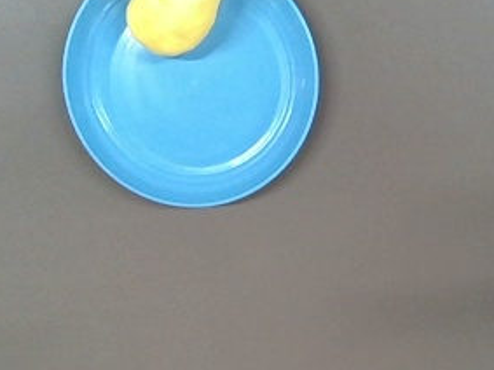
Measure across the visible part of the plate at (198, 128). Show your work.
Real size ≈ 19.9 cm
Edges: (65, 86), (318, 74)
Apparent size = √((318 − 65)² + (86 − 74)²) = 253 px
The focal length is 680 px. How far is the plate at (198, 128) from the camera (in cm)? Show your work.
Distance from the camera = focal length × real size ÷ apparent size = 680 × 19.9 ÷ 253 = 53.5 cm
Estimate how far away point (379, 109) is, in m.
0.550
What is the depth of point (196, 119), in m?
0.547
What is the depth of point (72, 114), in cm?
53.3
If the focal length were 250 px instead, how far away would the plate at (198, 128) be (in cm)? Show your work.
Distance from the camera = focal length × real size ÷ apparent size = 250 × 19.9 ÷ 253 = 19.7 cm
